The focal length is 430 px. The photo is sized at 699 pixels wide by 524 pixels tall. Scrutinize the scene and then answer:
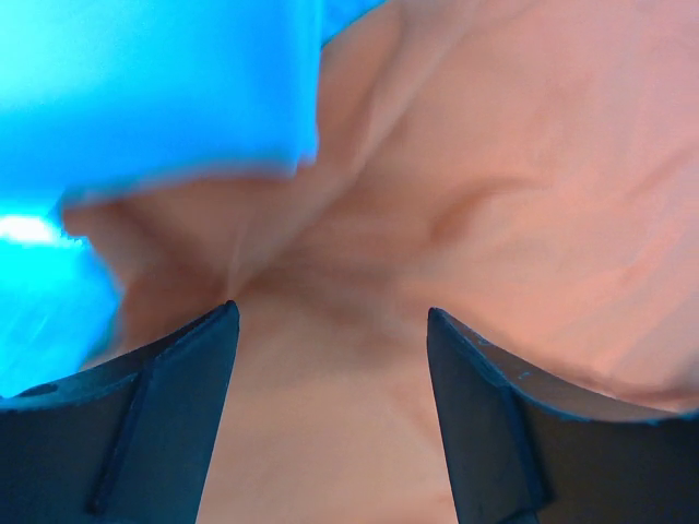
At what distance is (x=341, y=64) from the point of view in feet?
0.519

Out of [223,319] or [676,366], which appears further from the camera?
[676,366]

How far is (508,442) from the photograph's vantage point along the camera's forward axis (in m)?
0.074

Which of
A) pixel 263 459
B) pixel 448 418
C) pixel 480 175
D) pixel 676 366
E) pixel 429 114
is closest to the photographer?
pixel 448 418

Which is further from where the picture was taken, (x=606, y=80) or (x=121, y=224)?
(x=606, y=80)

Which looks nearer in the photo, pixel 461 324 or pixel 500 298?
pixel 461 324

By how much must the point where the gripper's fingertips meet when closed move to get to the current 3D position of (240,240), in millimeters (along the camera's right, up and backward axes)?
(-36, 27, -19)

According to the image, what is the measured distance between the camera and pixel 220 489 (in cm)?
22.0

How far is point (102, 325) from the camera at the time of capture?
0.160 m

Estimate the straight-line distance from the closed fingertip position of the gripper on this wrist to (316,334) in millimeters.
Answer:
57

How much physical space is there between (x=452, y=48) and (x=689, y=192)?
19.9cm

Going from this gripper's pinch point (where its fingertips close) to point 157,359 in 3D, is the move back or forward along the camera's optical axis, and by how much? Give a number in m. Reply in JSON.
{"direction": "back", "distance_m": 0.056}

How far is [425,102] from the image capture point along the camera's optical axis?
17.7 centimetres

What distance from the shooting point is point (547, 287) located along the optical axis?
251mm

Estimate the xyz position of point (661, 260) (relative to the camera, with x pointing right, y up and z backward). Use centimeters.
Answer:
(20.9, 0.3, -28.2)

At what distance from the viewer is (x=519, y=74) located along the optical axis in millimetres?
188

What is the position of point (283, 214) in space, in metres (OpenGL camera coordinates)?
(-0.026, 0.020, -0.171)

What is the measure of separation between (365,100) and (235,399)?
0.145 metres

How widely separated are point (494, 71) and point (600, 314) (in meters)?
0.184

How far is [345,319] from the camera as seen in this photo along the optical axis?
20.5 cm

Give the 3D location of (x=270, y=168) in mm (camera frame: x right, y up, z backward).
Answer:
(-29, 35, -157)

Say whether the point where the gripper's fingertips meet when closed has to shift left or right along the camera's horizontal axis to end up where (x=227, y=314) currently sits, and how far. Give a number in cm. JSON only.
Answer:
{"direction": "left", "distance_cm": 3.3}

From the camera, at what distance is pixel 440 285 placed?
219 millimetres

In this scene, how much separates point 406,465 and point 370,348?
10.1 cm

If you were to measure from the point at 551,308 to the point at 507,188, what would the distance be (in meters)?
0.092

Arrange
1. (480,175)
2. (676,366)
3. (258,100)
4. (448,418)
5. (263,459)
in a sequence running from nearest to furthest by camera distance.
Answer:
(448,418)
(258,100)
(480,175)
(263,459)
(676,366)
